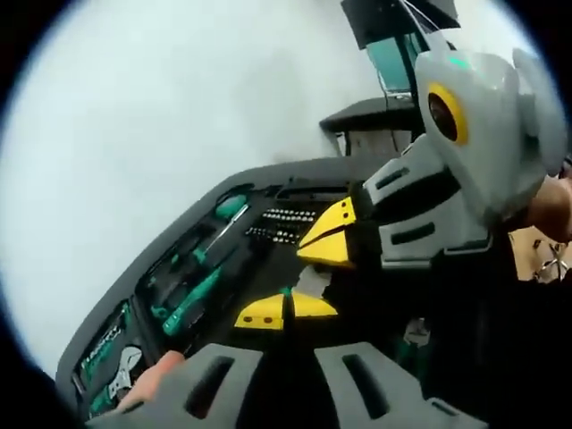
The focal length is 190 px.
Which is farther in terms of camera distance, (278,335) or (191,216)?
(191,216)

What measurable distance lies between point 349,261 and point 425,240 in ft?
0.156

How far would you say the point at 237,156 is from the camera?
66.3 cm

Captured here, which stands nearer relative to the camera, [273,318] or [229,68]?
[273,318]

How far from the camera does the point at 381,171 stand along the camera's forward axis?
0.120 m

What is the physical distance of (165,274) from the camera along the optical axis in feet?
0.721

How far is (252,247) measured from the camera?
0.669ft

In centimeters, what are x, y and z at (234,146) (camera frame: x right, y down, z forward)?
(-20.2, -25.0, 64.7)

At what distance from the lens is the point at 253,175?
518 millimetres

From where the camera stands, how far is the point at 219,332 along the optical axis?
124 mm

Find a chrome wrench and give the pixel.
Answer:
(124, 372)

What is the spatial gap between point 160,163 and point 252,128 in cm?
39.4

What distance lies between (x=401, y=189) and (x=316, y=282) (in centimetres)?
9.1

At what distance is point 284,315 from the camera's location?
0.082 meters

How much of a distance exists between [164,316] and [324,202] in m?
0.232

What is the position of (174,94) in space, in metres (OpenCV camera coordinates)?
(-0.364, -0.380, 0.429)

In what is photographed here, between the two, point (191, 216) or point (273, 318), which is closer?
point (273, 318)

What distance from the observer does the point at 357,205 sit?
124mm
